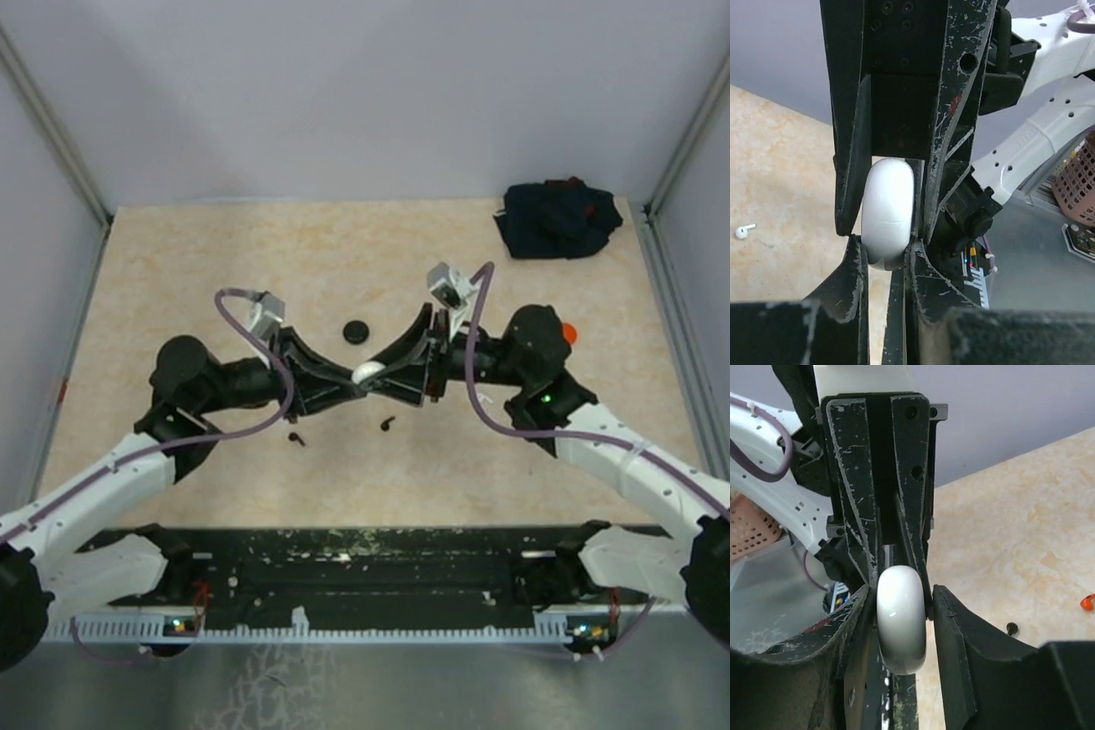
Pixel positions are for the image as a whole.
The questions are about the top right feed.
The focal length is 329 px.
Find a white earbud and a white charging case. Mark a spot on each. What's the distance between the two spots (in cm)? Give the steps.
White earbud: at (743, 231), depth ≈ 43.8 cm
White charging case: at (888, 210), depth ≈ 12.3 cm
Gap in the image plane ≈ 19.7 cm
Depth gap = 43.8 - 12.3 = 31.5 cm
Distance = √(gap in the image plane² + depth gap²) = √(19.7² + 31.5²) = 37.2 cm
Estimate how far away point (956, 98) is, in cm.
14.1
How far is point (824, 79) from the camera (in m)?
0.732
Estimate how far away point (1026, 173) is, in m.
0.457
